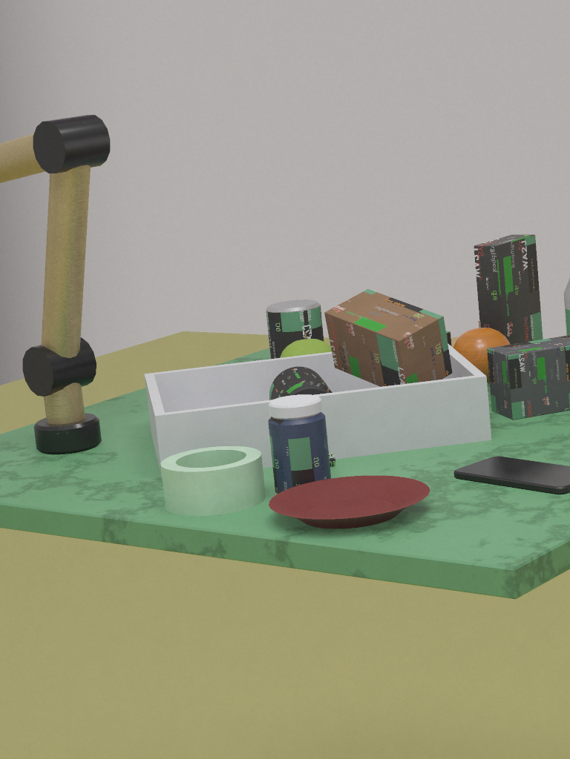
the phone at 518,474 distance from viewpoint (feet): 6.8
true distance the plate at 349,500 to the box at 509,287 (feet): 2.2
the jar at 298,441 depth (feet): 6.8
farther from viewpoint the point at 53,721 vs the plate at 349,500: point at 53,721
distance from camera to the box at 509,287 (feet): 8.6
distance camera to the point at 272,451 (feet): 6.9
distance from the point at 202,371 to the jar at 298,441 (feet): 1.4
depth of the point at 202,371 (feet): 8.1
